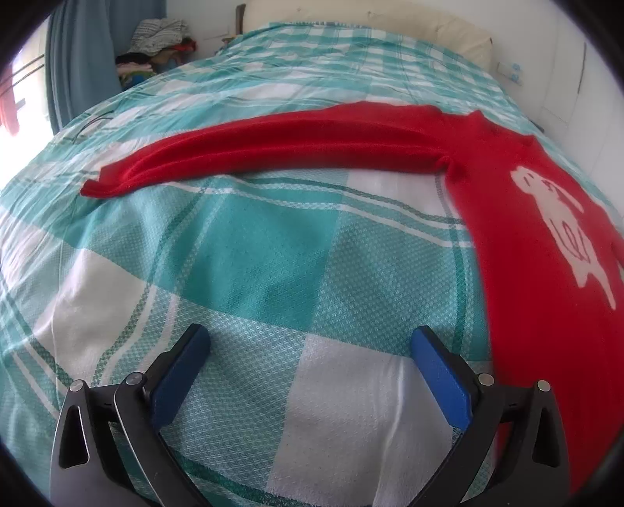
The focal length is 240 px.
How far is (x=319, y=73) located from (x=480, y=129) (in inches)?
14.32

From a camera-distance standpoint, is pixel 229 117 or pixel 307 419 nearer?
pixel 307 419

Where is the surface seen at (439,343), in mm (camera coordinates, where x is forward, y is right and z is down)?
(80, 51, 33)

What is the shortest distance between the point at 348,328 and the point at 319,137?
0.153 meters

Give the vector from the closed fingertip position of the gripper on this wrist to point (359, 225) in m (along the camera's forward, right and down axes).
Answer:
(0.001, 0.029, -0.053)

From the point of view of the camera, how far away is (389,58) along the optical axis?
81.5cm

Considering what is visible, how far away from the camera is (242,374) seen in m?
0.087

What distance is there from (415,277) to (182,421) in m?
0.126

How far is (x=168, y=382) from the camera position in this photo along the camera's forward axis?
0.201ft

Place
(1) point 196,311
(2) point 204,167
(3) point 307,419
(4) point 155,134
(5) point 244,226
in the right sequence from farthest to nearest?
(4) point 155,134
(2) point 204,167
(5) point 244,226
(1) point 196,311
(3) point 307,419

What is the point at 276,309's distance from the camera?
0.102 metres

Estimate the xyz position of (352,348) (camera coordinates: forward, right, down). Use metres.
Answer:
(0.093, 0.018, 0.037)

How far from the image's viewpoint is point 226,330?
98 mm

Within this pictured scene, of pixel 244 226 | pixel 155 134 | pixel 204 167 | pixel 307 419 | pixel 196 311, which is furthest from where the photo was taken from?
pixel 155 134

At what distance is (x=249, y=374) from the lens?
0.087 m

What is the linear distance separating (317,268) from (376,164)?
11.0 cm

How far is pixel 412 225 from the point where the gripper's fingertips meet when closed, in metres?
0.084

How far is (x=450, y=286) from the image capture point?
11.1 cm

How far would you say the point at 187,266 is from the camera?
11.4 cm

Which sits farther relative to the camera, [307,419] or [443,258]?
[443,258]

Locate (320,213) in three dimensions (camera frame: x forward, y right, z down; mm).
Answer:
(136, 7, -25)

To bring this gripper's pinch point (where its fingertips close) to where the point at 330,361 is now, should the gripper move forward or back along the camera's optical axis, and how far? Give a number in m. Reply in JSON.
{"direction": "back", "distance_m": 0.040}

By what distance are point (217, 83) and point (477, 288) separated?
51.4cm

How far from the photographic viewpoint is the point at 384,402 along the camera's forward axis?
0.262ft

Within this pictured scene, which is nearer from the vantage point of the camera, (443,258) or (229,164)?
(443,258)

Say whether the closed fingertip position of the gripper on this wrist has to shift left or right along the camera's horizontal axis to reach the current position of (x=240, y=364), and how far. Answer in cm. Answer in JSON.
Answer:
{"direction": "left", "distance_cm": 2.8}

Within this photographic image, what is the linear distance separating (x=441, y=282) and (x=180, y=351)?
0.124 m
